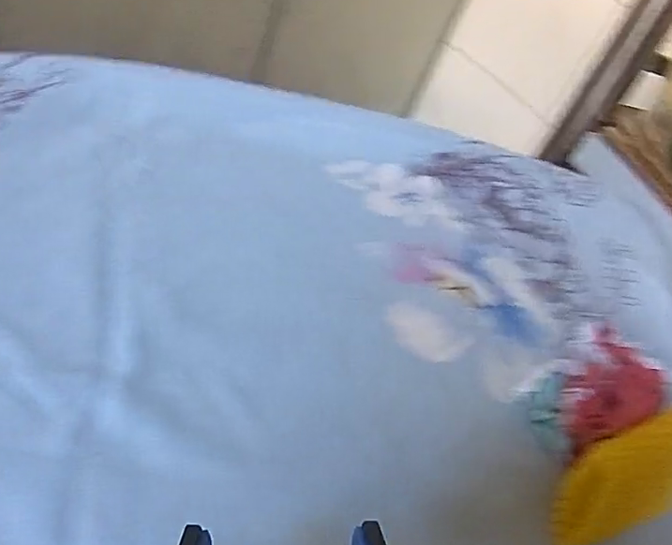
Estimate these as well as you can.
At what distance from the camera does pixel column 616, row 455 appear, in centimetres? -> Somewhere near 17.6cm.
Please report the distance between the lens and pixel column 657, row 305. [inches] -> Approximately 13.0in.
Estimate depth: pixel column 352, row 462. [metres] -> Roughly 0.187m from the viewpoint.
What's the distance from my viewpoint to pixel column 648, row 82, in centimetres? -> Close to 44.7cm.
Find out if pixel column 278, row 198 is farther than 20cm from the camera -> yes
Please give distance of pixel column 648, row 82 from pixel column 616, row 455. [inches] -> I get 15.9in.
